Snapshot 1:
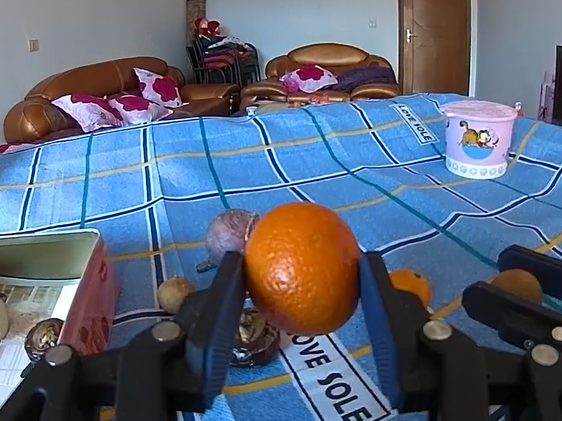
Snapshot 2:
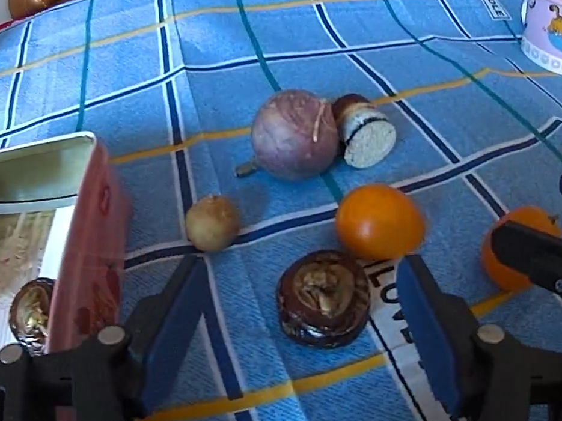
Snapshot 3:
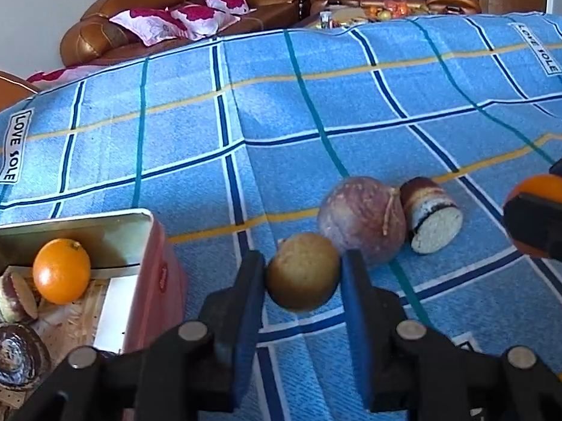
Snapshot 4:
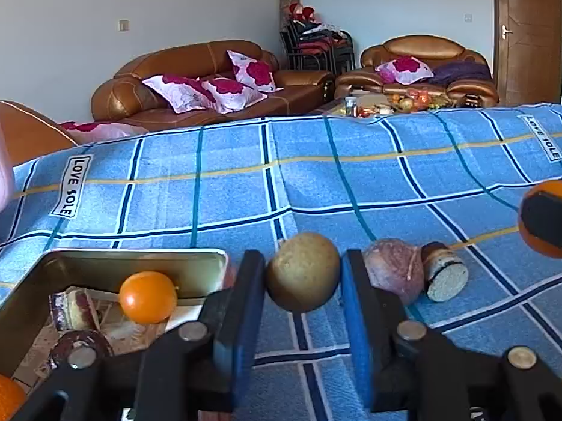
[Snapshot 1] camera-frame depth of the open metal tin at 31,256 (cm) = 22.7
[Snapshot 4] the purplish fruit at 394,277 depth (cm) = 20.9
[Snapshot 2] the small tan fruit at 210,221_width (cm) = 2.5
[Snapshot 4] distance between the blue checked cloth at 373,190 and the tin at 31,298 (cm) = 32.5
